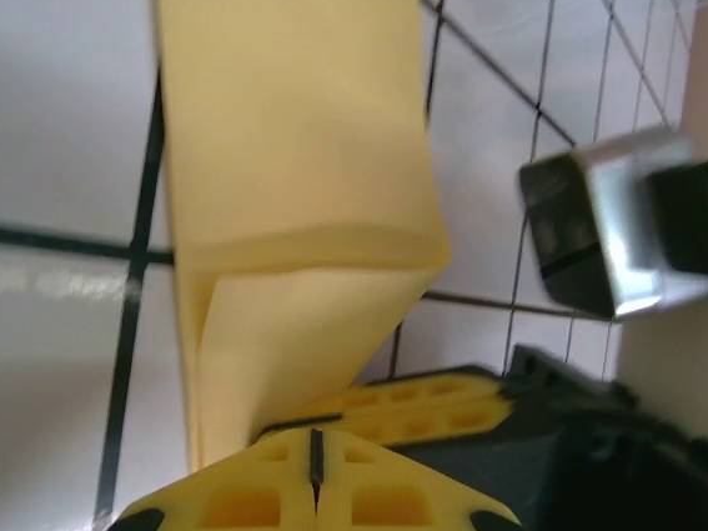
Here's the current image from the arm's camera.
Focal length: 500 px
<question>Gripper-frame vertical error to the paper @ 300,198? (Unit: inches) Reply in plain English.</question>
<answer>Shift 1.2 inches up.</answer>
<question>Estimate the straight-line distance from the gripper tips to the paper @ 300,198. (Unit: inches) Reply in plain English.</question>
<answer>Approximately 2.7 inches.</answer>
